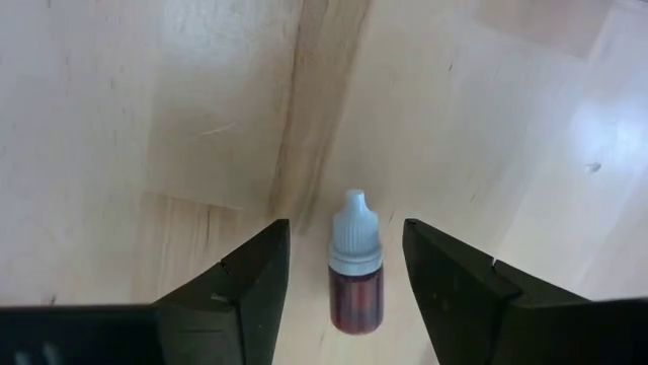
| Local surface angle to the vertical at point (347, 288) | 69° |
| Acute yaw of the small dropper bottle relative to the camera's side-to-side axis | 89° |
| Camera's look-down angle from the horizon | 71° |
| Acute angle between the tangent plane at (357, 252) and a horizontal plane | 24° |
